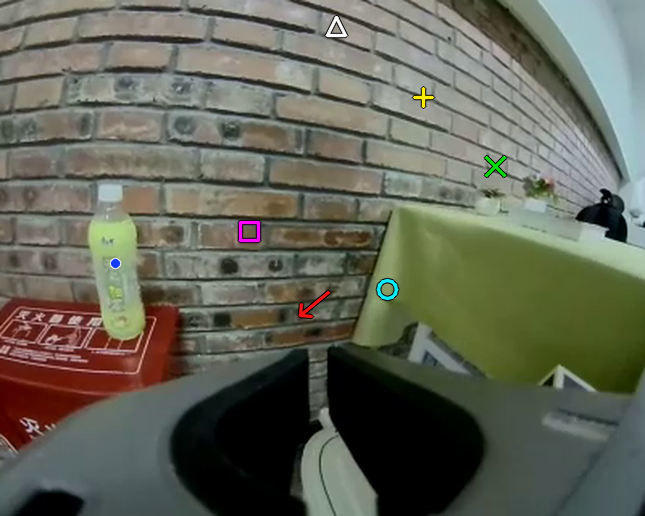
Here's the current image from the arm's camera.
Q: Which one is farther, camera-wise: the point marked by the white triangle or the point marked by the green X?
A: The point marked by the green X.
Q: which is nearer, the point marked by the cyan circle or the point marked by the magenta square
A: The point marked by the magenta square.
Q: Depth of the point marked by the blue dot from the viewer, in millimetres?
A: 251 mm.
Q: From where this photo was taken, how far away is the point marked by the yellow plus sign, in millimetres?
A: 459 mm.
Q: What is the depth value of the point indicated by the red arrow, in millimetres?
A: 519 mm.
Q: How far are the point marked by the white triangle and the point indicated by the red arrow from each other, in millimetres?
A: 590 mm.
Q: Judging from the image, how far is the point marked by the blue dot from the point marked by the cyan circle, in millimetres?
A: 484 mm.
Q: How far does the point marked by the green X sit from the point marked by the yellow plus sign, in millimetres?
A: 347 mm.
